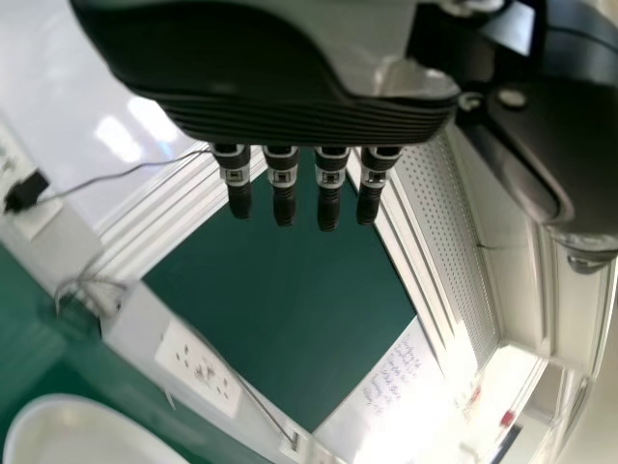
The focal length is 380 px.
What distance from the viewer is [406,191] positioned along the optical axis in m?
0.938

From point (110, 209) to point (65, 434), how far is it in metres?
0.380

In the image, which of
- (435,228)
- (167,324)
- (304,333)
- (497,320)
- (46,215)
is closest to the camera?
(46,215)

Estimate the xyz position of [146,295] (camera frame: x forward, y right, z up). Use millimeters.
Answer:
(539, -261, -110)

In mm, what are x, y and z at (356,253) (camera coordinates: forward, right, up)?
(854, 89, -69)

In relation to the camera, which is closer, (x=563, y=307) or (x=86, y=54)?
(x=86, y=54)

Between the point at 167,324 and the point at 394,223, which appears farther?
the point at 394,223

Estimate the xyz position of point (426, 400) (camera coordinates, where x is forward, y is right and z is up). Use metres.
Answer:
(1.181, 0.372, -0.607)

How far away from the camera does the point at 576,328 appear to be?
1.144 m

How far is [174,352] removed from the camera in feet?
1.769

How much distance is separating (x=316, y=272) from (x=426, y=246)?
0.393 metres

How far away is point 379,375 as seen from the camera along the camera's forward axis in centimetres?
98.7

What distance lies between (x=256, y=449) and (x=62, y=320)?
1.432ft

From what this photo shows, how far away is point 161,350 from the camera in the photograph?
1.701ft

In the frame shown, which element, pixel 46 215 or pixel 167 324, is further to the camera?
pixel 167 324

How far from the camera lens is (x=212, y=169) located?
0.605m

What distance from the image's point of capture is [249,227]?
67.2cm

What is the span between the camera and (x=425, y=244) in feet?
3.356

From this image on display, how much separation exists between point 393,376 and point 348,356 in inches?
9.28

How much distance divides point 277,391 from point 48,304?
514mm

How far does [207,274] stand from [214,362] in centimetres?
15.6

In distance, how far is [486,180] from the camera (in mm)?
1044

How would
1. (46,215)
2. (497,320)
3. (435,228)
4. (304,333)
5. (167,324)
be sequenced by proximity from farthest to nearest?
(497,320), (435,228), (304,333), (167,324), (46,215)
